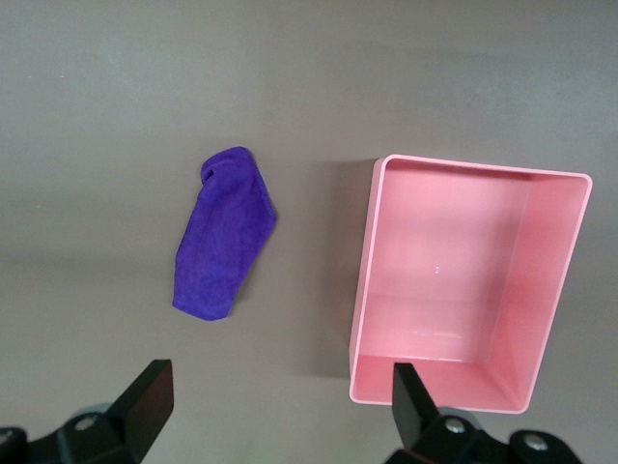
Input: What's the range from the camera to the cloth @ <223, 247> in m? Digits only.
Output: 0.513
Input: I want to know how far the point at <527, 382> is from the camera. Report lengths in m. Digits only.
Output: 0.491
Input: From the camera's point of view, is the point at <292, 101> more than 0.25m away? (Y/N)
Output: Y.
Input: What's the distance from my viewpoint to the point at <365, 363> in m? Digits only.
Output: 0.558
